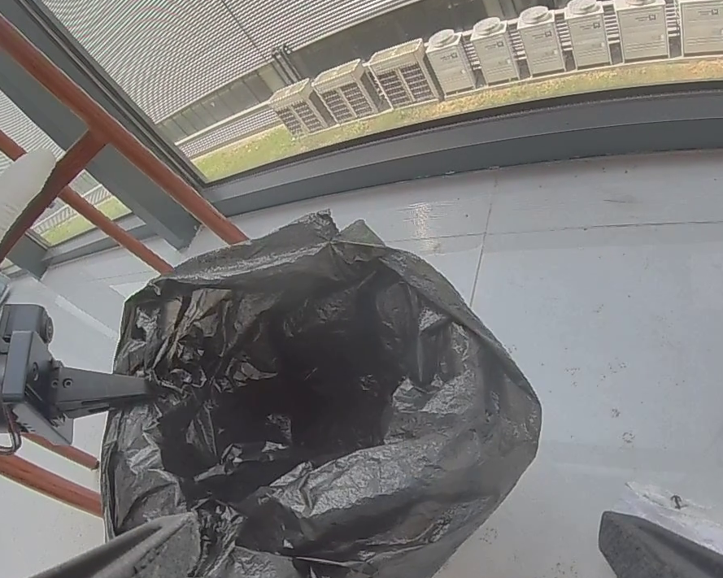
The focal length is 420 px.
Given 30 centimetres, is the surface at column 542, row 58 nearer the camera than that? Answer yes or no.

no

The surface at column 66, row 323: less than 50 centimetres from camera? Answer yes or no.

no

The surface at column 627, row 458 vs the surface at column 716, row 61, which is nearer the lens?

the surface at column 627, row 458

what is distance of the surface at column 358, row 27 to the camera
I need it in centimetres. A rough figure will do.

approximately 61 centimetres

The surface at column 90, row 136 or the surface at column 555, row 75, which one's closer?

the surface at column 90, row 136

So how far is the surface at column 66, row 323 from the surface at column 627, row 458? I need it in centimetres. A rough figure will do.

approximately 159 centimetres

